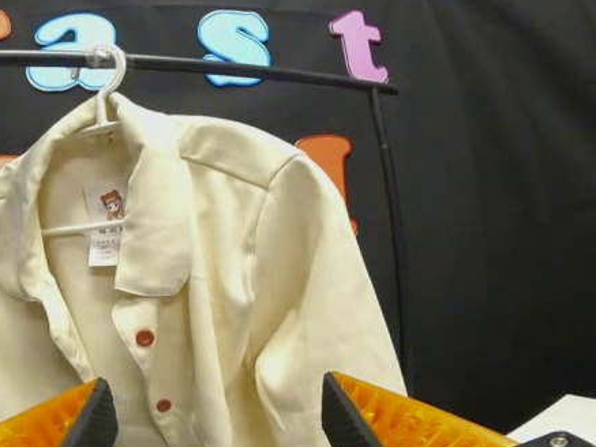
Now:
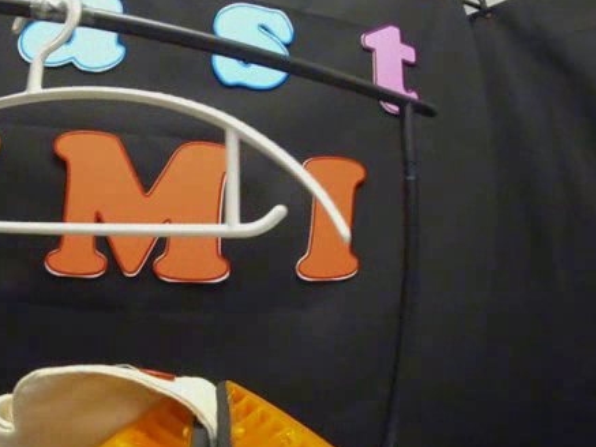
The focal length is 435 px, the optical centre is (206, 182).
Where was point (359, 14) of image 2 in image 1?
[324, 4]
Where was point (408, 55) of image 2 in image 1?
[373, 35]
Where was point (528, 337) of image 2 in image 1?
[525, 277]
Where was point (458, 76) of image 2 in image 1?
[422, 48]
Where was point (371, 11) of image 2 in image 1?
[335, 0]
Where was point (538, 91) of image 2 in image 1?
[497, 54]
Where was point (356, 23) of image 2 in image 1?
[323, 13]
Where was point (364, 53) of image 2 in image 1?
[334, 39]
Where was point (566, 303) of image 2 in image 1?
[554, 241]
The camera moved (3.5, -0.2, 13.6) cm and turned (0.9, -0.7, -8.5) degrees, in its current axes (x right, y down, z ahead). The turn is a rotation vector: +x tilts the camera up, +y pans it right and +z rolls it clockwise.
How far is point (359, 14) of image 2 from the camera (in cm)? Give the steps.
In image 1: (324, 4)
Lens distortion: too large to triangulate
Depth ≈ 115.0 cm
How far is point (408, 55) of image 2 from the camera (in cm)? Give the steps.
In image 1: (373, 35)
Lens distortion: too large to triangulate
Depth ≈ 117.8 cm
